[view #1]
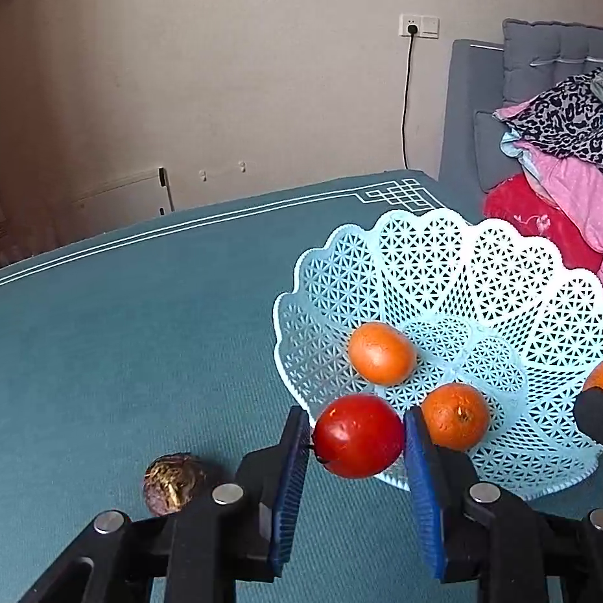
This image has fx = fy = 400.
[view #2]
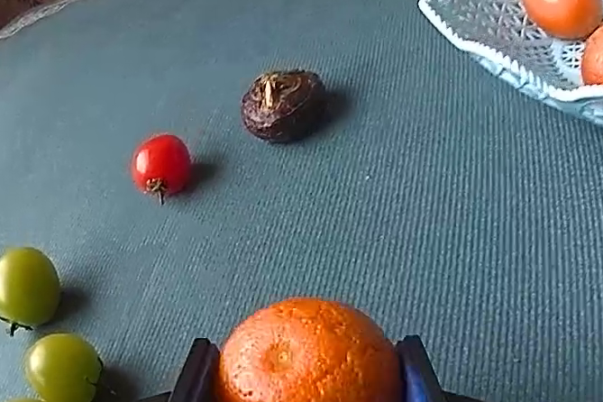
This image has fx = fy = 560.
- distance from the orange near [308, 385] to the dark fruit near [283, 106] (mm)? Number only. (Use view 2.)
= 163
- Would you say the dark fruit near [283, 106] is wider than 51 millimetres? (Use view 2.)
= no
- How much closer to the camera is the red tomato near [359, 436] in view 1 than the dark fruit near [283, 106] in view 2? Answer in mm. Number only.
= 133
